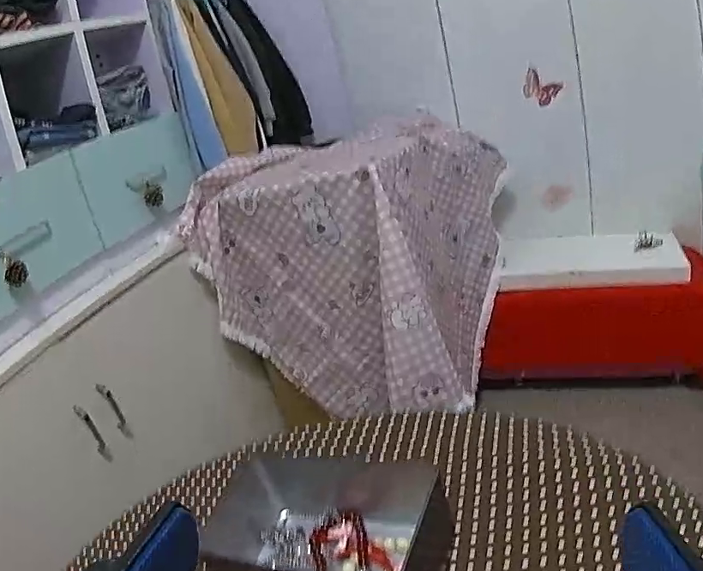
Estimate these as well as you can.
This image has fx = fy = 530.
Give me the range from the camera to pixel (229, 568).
approximately 0.284 metres
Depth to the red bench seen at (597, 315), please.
approximately 1.339 metres
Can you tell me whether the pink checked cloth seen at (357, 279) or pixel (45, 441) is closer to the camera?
pixel (45, 441)
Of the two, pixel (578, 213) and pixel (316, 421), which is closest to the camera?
pixel (316, 421)
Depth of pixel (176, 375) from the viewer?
approximately 1.106 metres
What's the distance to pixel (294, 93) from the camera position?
approximately 1.572 metres
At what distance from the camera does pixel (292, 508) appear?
approximately 0.382 metres
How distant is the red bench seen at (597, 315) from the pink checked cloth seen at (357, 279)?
approximately 0.705 metres
